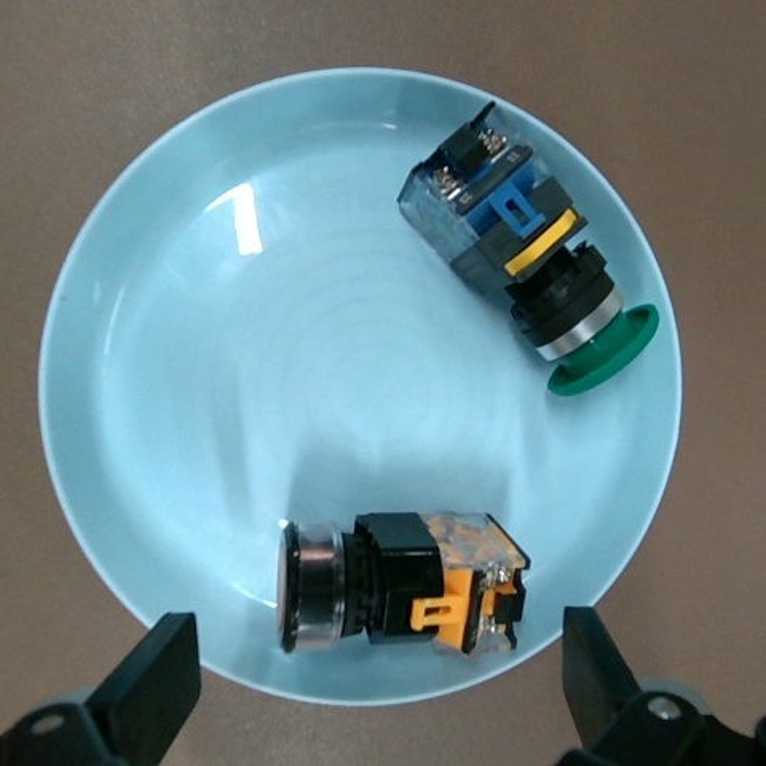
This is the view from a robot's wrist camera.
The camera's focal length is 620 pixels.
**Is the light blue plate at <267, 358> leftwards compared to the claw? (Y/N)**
Y

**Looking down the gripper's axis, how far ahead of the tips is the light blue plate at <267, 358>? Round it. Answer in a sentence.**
Looking down the gripper's axis, the fingertips are behind the light blue plate at <267, 358> by 0.03 m.

